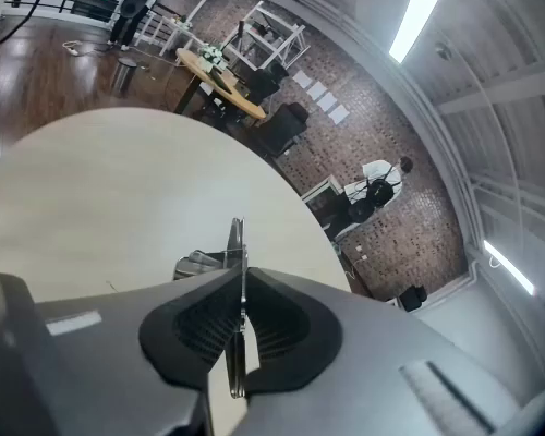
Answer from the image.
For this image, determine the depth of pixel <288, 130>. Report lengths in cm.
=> ~180.3 cm.
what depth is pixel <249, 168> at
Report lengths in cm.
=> ~46.4 cm.
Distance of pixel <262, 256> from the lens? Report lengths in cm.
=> ~32.1 cm.
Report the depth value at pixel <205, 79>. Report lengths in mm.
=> ~666 mm.
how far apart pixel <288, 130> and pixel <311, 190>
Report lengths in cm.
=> ~97.0 cm.
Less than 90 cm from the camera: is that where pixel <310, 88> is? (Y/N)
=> N.
